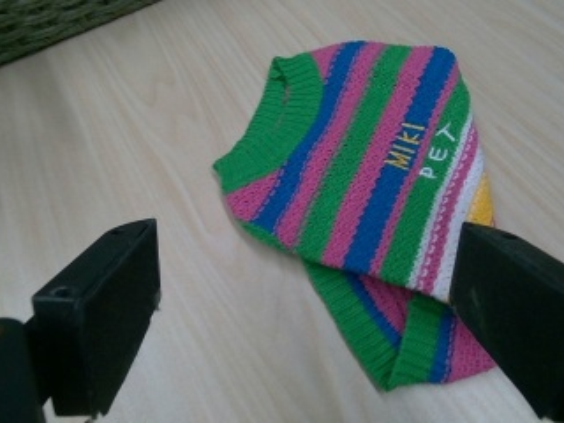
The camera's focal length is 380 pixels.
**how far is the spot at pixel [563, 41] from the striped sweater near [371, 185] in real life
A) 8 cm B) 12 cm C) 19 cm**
C) 19 cm

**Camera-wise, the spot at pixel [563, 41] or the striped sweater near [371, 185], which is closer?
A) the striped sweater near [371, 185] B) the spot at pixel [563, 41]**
A) the striped sweater near [371, 185]

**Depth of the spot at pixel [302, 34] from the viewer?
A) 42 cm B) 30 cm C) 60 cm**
B) 30 cm

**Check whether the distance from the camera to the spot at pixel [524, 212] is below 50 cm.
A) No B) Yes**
B) Yes

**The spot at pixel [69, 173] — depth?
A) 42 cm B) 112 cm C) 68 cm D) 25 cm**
D) 25 cm

